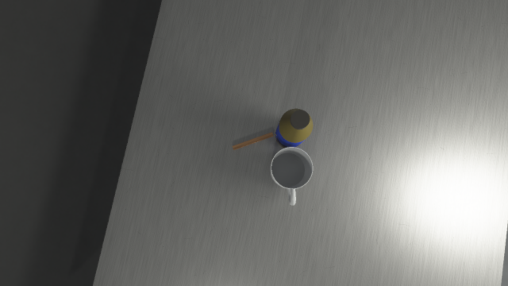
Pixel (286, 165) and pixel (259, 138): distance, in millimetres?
~80 millimeters
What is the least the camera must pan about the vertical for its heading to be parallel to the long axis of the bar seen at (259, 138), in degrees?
~71 degrees
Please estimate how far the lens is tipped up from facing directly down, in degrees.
~7 degrees
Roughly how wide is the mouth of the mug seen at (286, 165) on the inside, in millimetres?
~75 millimeters
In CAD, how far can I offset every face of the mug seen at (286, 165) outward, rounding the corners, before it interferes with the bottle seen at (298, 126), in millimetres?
~5 millimeters
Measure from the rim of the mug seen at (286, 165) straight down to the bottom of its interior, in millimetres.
~81 millimeters
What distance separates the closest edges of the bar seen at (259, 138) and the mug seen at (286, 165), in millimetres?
~40 millimeters
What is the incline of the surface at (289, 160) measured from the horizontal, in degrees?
~0 degrees
